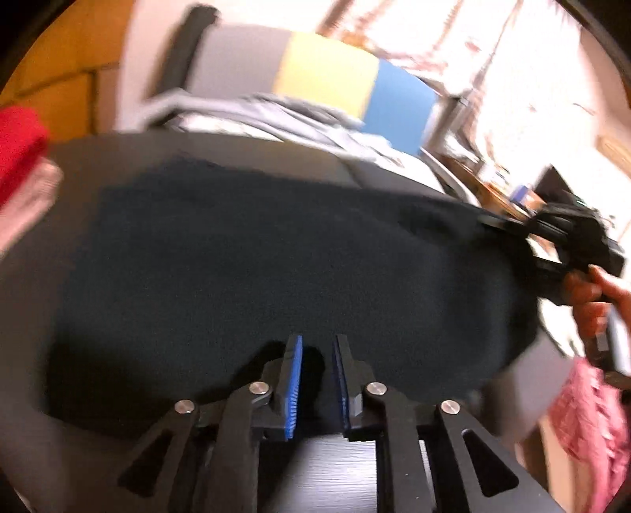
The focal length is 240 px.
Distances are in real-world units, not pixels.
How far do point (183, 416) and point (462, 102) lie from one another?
65.91 inches

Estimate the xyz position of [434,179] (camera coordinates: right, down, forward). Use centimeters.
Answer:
(52.6, -42.8, 91.9)

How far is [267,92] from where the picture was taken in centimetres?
76.5

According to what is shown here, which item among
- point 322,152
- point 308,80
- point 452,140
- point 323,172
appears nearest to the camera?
point 323,172

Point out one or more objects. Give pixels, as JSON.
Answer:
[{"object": "red cloth", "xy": [20, 146]}]

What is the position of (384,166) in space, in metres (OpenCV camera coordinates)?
(0.252, -0.401, 0.793)

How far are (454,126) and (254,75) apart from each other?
3.807 feet

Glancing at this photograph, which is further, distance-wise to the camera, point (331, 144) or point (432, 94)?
point (432, 94)

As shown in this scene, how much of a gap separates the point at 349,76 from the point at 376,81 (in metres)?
0.13

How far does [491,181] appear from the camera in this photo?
1.17 metres

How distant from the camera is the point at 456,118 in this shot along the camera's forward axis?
3.409ft

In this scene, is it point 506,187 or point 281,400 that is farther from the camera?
point 506,187

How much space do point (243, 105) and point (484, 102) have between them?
4.420 ft

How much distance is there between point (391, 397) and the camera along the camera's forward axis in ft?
0.24

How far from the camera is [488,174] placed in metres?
1.14

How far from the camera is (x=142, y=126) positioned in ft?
1.48

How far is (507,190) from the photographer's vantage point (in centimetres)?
123.6

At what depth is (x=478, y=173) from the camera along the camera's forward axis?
116.3 centimetres
